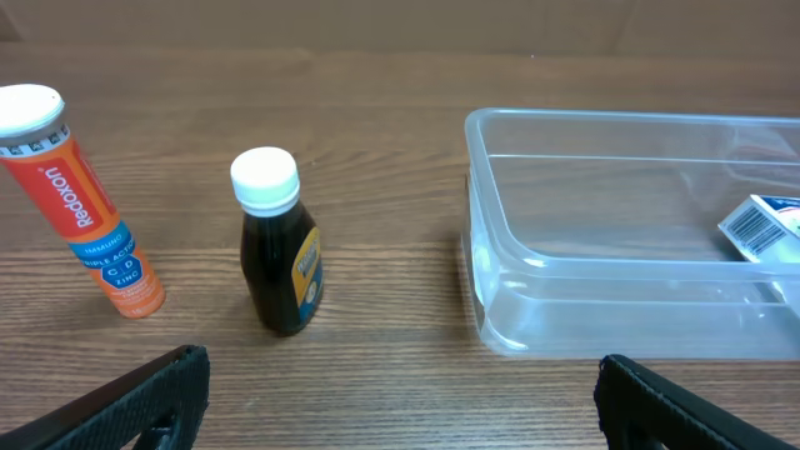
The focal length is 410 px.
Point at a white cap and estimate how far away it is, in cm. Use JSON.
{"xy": [265, 179], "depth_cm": 18.0}
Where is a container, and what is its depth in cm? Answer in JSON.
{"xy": [609, 270], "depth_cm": 17.3}
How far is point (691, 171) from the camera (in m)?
0.280
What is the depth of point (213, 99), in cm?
45.2
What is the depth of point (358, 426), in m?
0.213
